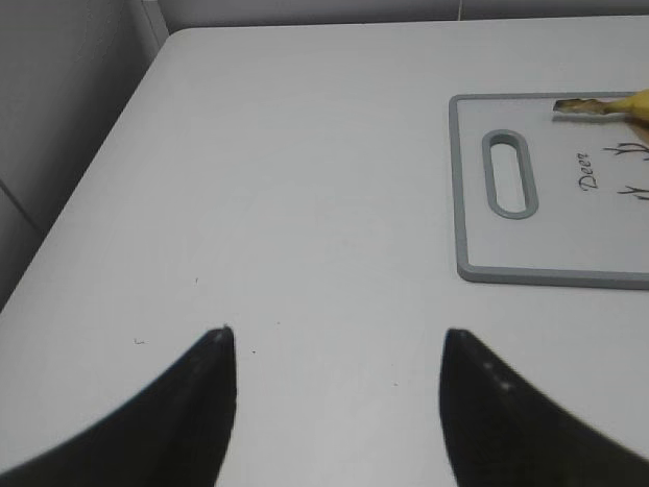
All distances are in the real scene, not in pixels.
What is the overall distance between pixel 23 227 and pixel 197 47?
313 millimetres

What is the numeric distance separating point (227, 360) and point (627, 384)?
317 mm

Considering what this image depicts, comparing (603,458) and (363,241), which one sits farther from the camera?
(363,241)

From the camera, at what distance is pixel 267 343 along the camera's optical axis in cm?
38.2

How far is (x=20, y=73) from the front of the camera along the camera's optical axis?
1.623 ft

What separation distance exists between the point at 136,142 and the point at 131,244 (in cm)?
14.7

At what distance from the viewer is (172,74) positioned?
2.068 feet

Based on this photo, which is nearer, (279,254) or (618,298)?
(618,298)

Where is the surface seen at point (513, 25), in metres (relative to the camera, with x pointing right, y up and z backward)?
(0.226, 0.260, -0.606)

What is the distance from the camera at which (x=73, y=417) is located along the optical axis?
364mm

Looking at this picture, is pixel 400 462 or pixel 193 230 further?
pixel 193 230

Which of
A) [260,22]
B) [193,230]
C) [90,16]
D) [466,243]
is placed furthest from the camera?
[260,22]

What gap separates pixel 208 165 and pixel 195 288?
14.9 centimetres

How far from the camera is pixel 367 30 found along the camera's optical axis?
63.9 cm

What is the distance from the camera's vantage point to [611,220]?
41.1 centimetres

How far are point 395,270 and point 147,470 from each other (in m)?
0.35

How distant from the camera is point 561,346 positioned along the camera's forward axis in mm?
354

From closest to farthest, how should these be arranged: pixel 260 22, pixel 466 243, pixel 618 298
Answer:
pixel 618 298 < pixel 466 243 < pixel 260 22

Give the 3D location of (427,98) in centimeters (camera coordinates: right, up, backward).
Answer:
(10.9, 15.4, -54.1)

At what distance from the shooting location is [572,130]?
0.48m

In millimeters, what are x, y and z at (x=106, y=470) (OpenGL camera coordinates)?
(-28, -29, -67)

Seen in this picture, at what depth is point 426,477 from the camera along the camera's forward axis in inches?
12.35

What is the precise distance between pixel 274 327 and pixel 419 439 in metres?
0.13
